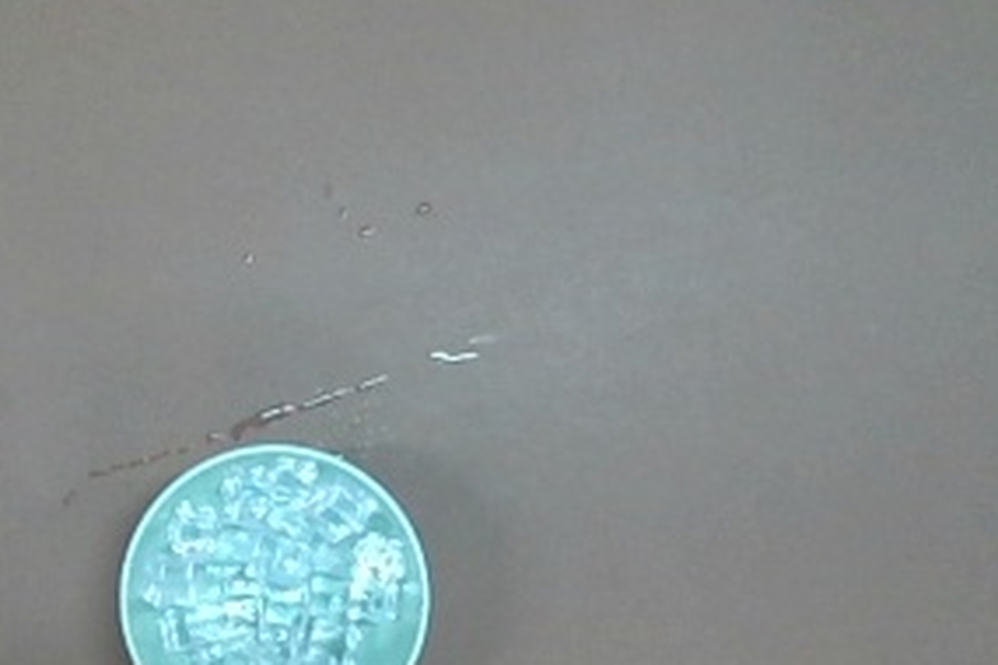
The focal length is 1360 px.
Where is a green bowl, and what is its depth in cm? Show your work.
Location: (386, 652)
Edges: (120, 598), (428, 598)
Size in pixels = 428 - 120 = 308 px
True size: about 13.6 cm
Distance = focal length * true size / size in pixels = 1360 * 13.6 / 308 = 60.1 cm
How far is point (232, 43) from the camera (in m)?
0.630
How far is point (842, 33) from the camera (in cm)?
64.0
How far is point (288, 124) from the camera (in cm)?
63.3
